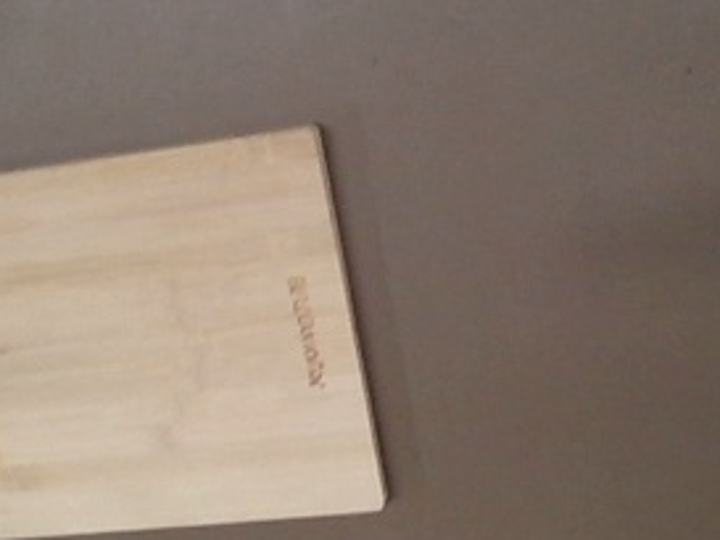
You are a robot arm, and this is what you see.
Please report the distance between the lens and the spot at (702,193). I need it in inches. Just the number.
21.9
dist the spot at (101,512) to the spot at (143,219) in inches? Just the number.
7.9
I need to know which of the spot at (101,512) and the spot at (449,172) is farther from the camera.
spot at (101,512)
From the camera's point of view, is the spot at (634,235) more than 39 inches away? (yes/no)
no
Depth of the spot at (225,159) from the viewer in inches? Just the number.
22.6
